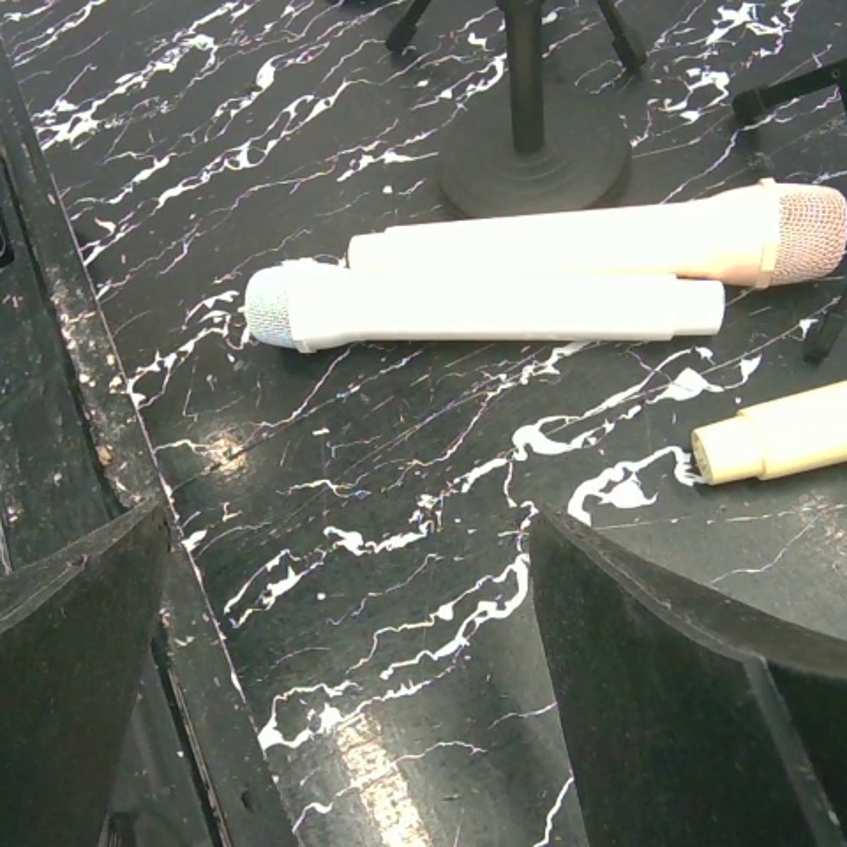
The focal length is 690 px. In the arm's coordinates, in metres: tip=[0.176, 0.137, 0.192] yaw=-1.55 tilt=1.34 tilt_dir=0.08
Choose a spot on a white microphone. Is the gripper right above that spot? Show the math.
White microphone: pixel (309, 307)
Spot straight below the gripper: (448, 653)
Offset right in the picture ≈ -0.055 m
Offset up in the picture ≈ 0.164 m
Picture right, in the arm's axes = (cos(yaw), sin(yaw)) = (cos(-1.55), sin(-1.55)) = (0.021, -1.000)
Picture up, in the arm's axes = (-sin(yaw), cos(yaw)) = (1.000, 0.021)
Move = offset right × picture right + offset up × picture up = -0.055 × (0.021, -1.000) + 0.164 × (1.000, 0.021) = (0.163, 0.058) m
Target = tip + move = (0.176, 0.137) + (0.163, 0.058) = (0.339, 0.195) m
Length of the move = √(0.163² + 0.058²) = 0.173 m
Lined up (within 0.02 m)? 0.173 ≥ 0.02, so no
